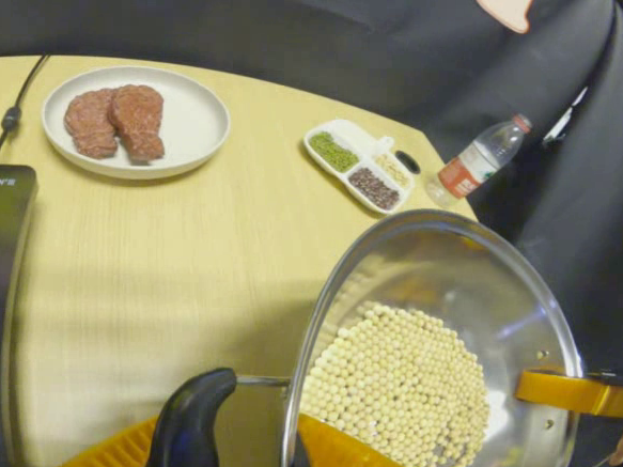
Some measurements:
Give me the range from the camera to point 396,386.
Options: 8 in | 6 in

8 in

How far into the scene is the pot at 436,366, counting from the camera?
Options: 5 in | 9 in | 3 in

9 in

How far is point 511,297 away from the pot at 436,366?
Options: 4 in | 2 in

4 in

Would you say point 483,329 sits under 5 in away from the camera?
Options: Yes | No

No

